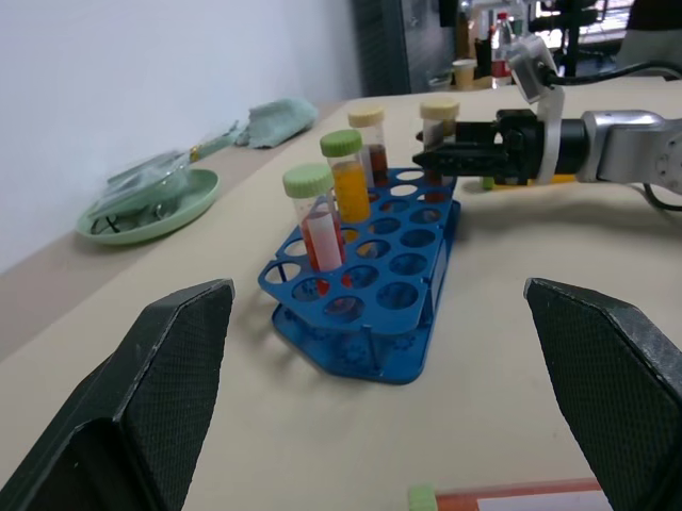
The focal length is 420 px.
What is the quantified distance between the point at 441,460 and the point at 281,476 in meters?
0.09

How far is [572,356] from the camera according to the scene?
0.267ft

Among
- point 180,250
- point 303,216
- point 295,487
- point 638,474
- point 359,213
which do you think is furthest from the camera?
point 180,250

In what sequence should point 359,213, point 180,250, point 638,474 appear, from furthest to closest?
1. point 180,250
2. point 359,213
3. point 638,474

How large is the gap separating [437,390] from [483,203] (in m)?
0.24

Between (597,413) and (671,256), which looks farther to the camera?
(671,256)

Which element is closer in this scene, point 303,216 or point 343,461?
point 343,461

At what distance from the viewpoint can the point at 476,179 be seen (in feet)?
1.61

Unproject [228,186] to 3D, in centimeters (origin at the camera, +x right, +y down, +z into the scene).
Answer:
(-16.5, -10.4, 62.3)

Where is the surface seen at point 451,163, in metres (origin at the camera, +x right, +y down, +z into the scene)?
(0.093, -0.079, 0.353)

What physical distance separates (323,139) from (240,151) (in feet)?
1.56

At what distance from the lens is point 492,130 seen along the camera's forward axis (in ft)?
1.20

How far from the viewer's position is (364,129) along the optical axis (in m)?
0.39

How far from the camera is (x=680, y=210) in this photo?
357mm

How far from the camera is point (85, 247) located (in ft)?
1.76

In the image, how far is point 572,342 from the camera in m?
0.08

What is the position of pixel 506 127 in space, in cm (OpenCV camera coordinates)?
(13.8, -10.8, 34.7)

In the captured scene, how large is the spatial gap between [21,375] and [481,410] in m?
0.36

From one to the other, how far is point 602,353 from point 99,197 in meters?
0.69

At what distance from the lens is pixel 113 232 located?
52.3 centimetres

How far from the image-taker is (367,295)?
0.906 feet

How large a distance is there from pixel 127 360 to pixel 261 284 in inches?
9.63

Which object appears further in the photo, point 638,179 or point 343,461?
point 638,179
